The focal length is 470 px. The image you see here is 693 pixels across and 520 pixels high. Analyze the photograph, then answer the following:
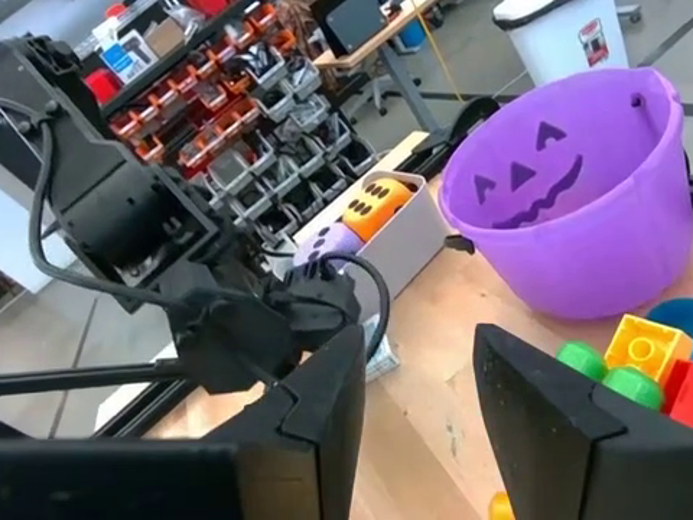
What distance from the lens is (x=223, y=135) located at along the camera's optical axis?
2161 millimetres

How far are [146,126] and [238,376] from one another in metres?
2.076

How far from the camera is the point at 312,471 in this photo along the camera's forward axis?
0.055 meters

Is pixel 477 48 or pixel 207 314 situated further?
pixel 477 48

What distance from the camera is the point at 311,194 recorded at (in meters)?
2.395

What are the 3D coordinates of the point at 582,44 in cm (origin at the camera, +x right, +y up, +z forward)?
(97.4, 89.0, 186.6)

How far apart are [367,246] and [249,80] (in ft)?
6.123

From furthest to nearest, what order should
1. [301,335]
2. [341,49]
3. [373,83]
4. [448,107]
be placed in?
[373,83] → [448,107] → [341,49] → [301,335]

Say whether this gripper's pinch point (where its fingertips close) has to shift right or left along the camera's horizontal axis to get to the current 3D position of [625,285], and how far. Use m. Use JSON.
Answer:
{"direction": "right", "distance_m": 0.183}

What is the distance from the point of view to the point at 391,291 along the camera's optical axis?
0.537 meters

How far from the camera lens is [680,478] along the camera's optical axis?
4.2 centimetres

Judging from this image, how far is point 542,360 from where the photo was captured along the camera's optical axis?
8.2 centimetres

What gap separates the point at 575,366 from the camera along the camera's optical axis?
24.0cm

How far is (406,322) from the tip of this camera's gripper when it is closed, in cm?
40.0

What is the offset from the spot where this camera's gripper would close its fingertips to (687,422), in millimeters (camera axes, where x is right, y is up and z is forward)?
(134, -52, 87)

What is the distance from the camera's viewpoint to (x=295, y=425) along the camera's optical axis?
6.1 cm

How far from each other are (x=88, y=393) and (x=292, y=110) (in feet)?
8.014

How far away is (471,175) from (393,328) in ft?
0.616

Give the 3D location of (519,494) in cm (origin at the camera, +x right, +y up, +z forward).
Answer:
(3.0, -4.1, 7.9)

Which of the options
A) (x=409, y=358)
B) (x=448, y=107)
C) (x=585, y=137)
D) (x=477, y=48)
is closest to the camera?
(x=585, y=137)

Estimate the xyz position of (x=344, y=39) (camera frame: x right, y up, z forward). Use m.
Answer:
(-0.007, 1.013, 2.155)

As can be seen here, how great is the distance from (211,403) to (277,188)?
5.798 feet

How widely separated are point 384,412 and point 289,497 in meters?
0.404

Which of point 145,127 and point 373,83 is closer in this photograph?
point 145,127

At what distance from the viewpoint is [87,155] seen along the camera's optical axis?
319 millimetres

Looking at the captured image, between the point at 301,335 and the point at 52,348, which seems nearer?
the point at 301,335

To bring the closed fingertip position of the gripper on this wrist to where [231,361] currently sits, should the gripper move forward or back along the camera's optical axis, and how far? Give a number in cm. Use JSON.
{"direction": "forward", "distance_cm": 16.9}
